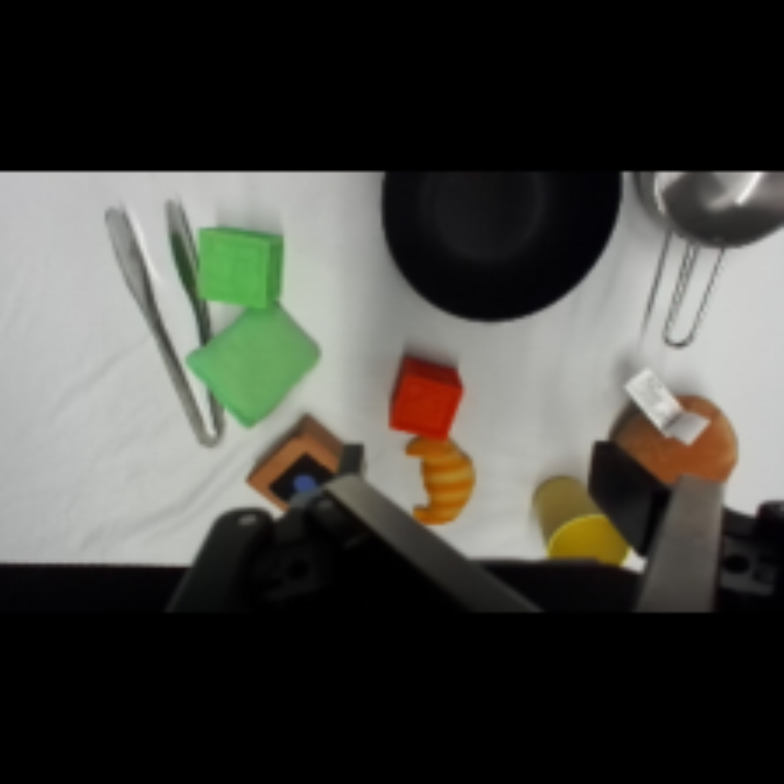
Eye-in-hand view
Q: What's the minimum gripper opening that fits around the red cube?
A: 5.9 centimetres
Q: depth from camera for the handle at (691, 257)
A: 38.6 centimetres
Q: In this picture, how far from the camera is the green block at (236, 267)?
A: 34.7 centimetres
